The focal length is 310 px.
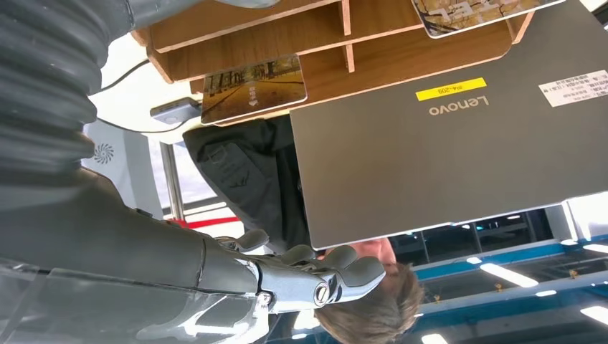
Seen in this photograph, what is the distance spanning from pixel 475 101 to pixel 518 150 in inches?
2.67

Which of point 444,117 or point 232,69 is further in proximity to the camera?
point 444,117

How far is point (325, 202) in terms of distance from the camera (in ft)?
1.008

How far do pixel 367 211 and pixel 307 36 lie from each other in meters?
0.181

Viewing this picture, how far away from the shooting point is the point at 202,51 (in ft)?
0.562

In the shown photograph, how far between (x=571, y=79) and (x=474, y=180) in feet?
0.520

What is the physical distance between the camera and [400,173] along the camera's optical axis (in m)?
0.308

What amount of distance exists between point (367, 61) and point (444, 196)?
16.4 cm

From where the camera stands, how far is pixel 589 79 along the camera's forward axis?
314 millimetres

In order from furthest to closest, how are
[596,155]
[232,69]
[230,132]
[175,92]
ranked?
[230,132], [175,92], [596,155], [232,69]

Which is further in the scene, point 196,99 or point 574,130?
point 196,99

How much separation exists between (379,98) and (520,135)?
0.145 meters

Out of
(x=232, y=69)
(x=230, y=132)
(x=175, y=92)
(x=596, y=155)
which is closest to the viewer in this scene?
(x=232, y=69)

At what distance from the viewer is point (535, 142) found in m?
0.297

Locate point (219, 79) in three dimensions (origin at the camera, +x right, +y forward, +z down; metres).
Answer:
(-0.046, 0.168, -0.053)

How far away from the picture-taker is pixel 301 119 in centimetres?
35.6

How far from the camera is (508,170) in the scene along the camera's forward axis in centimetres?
29.0

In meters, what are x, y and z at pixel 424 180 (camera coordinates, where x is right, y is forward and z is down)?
(0.118, 0.300, 0.005)

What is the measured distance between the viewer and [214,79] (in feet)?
0.557

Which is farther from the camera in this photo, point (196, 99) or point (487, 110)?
point (196, 99)

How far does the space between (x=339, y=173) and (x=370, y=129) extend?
61 millimetres

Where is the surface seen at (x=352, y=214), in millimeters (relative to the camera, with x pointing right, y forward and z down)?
(47, 297, 37)

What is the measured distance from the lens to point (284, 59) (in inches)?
6.60
